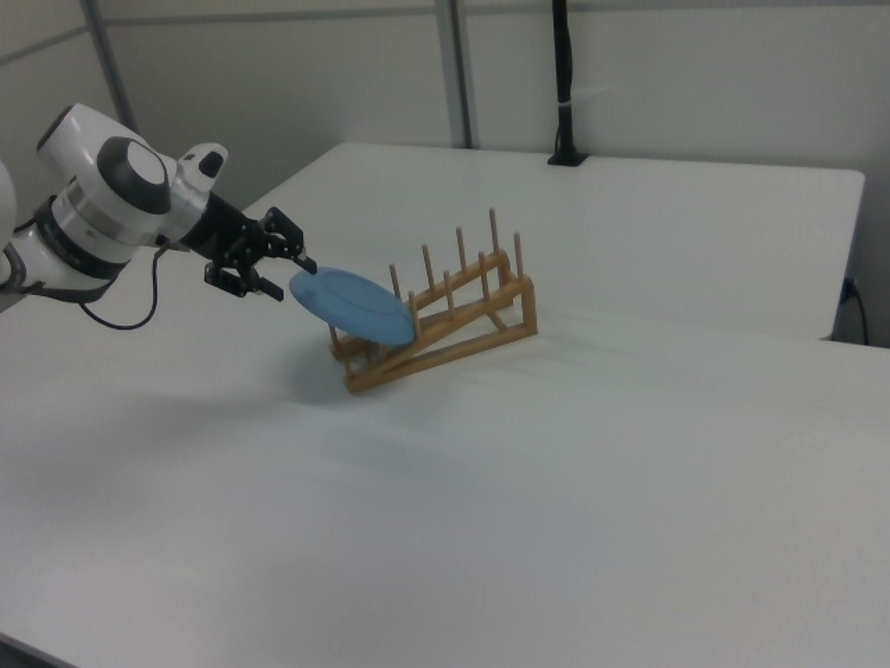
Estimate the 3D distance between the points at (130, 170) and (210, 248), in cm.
18.1
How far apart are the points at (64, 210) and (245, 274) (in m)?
0.270
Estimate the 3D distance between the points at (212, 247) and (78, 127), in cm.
20.5
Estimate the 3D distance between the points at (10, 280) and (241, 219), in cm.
30.6
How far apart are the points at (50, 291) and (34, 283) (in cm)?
3.7
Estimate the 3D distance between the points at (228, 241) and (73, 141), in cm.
21.3
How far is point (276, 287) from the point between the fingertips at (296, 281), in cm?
3.3
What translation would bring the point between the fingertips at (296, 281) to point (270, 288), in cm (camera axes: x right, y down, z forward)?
-3.6, 1.0, -0.2
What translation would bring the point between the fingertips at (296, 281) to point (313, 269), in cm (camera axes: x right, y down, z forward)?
2.6, -1.5, -2.3
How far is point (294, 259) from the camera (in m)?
1.108
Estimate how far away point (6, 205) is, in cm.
68.8
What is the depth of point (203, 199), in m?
1.008
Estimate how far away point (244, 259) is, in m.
1.094
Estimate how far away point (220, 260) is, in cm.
109.0
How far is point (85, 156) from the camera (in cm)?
88.4
